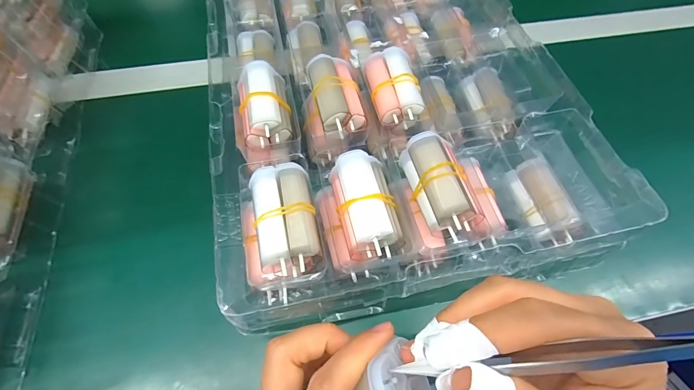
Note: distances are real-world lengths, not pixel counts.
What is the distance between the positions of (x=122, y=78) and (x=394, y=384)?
39.3 cm

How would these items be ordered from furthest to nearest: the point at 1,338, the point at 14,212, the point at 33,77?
1. the point at 33,77
2. the point at 14,212
3. the point at 1,338

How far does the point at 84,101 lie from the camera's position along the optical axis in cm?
32.5

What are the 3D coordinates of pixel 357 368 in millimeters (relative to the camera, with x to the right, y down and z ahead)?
(5, 78, 152)

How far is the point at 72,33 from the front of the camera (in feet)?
1.15

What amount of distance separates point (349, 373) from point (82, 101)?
1.161ft

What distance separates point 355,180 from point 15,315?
0.24 m

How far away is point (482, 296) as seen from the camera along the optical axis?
0.488ft

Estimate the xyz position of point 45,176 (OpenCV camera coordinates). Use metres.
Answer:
(-0.253, -0.015, 0.283)

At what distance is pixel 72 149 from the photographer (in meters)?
0.30

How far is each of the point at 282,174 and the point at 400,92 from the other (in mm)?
111

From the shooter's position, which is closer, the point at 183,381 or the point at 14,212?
the point at 183,381

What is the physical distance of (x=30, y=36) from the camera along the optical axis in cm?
31.4

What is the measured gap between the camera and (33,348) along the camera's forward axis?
223 mm

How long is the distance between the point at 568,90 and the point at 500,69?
0.07 m

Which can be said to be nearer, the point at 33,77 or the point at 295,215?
the point at 295,215

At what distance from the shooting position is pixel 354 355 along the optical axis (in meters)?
0.15

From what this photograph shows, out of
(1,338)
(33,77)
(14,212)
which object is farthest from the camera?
(33,77)

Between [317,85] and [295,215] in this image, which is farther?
[317,85]

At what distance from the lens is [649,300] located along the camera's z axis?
0.823 ft

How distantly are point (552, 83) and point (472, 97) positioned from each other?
64mm

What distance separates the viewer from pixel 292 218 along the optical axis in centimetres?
19.8

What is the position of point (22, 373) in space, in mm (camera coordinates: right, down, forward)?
(-205, 113, 213)
